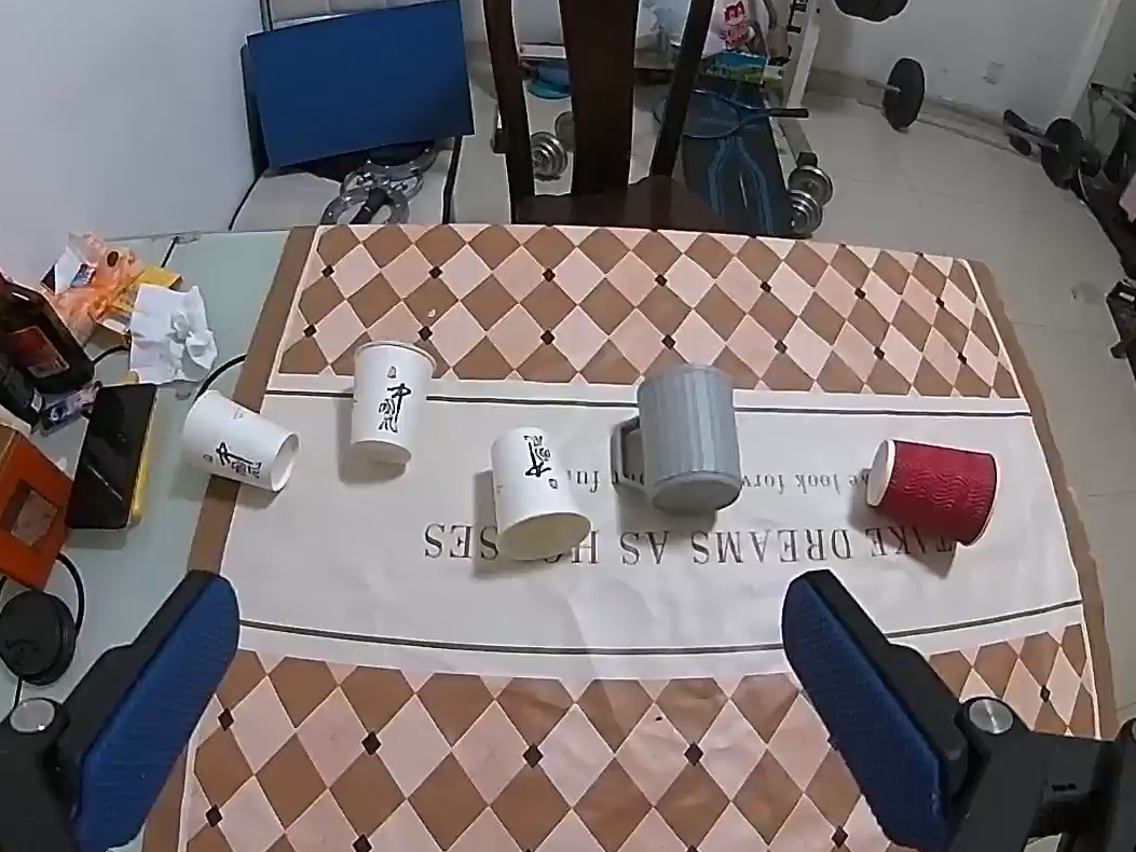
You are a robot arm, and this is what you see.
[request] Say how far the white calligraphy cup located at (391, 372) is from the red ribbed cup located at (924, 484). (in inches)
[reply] Roughly 18.5 in.
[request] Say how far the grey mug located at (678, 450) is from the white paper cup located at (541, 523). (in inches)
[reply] Roughly 4.7 in.
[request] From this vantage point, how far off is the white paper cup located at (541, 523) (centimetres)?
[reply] 48.2 cm from the camera.
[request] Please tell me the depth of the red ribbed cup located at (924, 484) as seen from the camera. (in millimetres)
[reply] It's 482 mm away.
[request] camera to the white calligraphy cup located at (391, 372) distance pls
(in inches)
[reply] I'd say 21.8 in.
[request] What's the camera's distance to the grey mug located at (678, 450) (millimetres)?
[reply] Roughly 499 mm.
